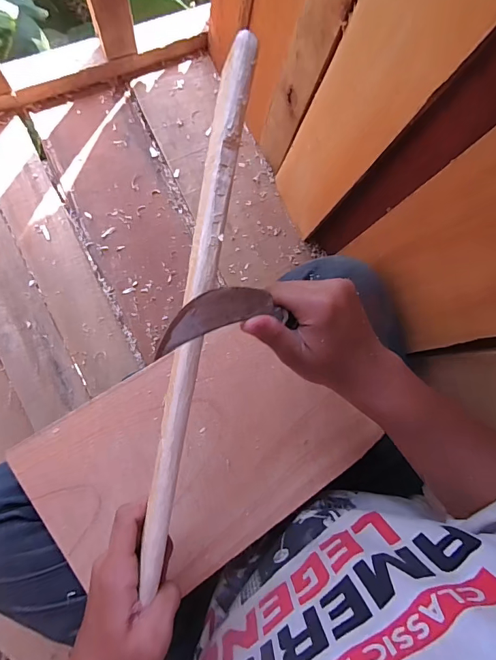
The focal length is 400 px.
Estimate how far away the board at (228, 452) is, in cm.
40.4
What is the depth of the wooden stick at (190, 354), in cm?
25.4
